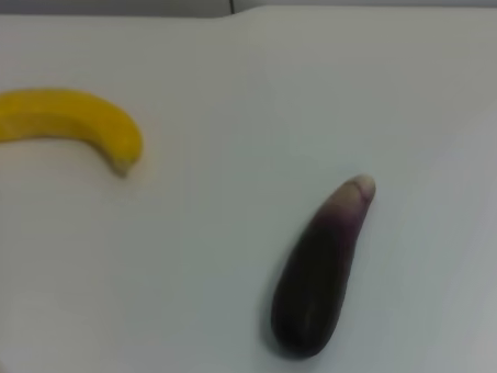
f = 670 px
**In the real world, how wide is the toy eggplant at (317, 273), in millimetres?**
Something like 40 millimetres.

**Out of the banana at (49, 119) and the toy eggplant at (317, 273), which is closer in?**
That would be the toy eggplant.

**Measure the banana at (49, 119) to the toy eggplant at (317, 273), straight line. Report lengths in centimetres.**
25.0 centimetres or so.

